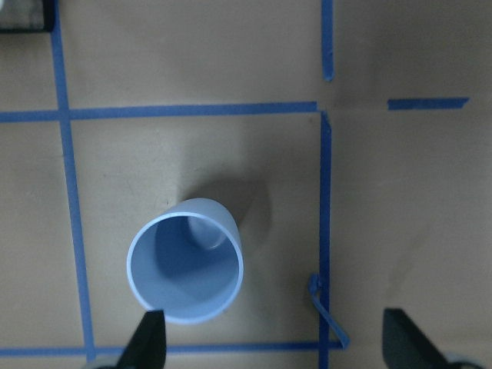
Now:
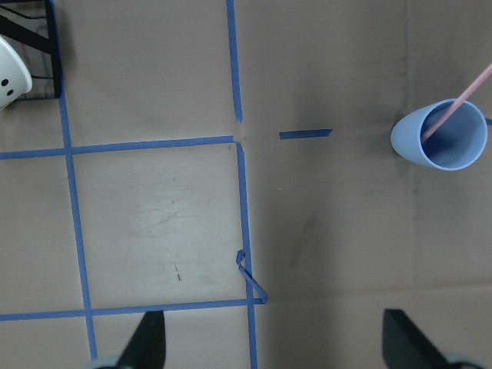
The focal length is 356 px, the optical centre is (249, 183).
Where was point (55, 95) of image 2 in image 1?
[45, 27]
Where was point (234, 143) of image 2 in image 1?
[318, 113]
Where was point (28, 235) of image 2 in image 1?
[3, 238]
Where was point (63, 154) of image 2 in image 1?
[56, 120]
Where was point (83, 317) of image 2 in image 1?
[83, 358]
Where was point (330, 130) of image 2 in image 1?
[466, 99]
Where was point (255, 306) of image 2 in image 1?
[330, 352]
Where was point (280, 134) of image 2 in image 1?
[389, 102]
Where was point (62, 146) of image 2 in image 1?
[55, 107]
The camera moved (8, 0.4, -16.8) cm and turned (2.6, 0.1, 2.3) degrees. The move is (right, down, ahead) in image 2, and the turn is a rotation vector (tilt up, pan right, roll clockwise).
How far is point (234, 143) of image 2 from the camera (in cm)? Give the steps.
In image 1: (318, 113)
Lens distortion: small
With the camera's turn undone = (318, 113) rotated by (-2.6, -0.1, -2.3) degrees = (314, 127)
Disparity in x = 314 − 234 = 80 px
Pixels from centre = 314 − 249 = 65 px
Depth = (focal length × move right − pixels from centre × move ahead) ÷ disparity = (356 × 8 − 65 × (-16.8)) ÷ 80 = (2848 − (-1092)) ÷ 80 = 3940 ÷ 80 = 49.2 cm
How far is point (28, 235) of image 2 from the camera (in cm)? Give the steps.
In image 1: (3, 238)
Lens distortion: small
With the camera's turn undone = (3, 238) rotated by (-2.6, -0.1, -2.3) degrees = (3, 265)
Disparity in y = 265 − 235 = 30 px
Pixels from centre = 265 − 183 = 82 px
Depth = (focal length × move down − pixels from centre × move ahead) ÷ disparity = (356 × 0.4 − 82 × (-16.8)) ÷ 30 = (142.4 − (-1377.6)) ÷ 30 = 1520 ÷ 30 = 50.7 cm
